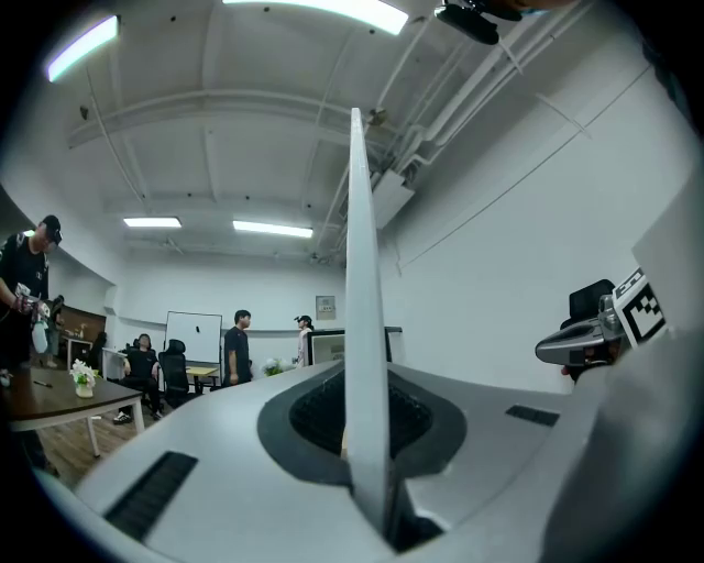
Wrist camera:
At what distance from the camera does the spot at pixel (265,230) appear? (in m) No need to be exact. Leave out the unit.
2.35
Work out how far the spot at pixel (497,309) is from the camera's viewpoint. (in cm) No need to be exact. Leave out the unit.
129
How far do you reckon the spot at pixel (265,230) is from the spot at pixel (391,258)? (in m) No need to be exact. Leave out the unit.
2.10
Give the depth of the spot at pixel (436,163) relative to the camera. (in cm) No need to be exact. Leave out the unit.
202
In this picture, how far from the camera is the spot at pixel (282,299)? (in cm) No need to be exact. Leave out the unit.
343
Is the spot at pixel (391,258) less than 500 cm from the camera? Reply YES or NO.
YES
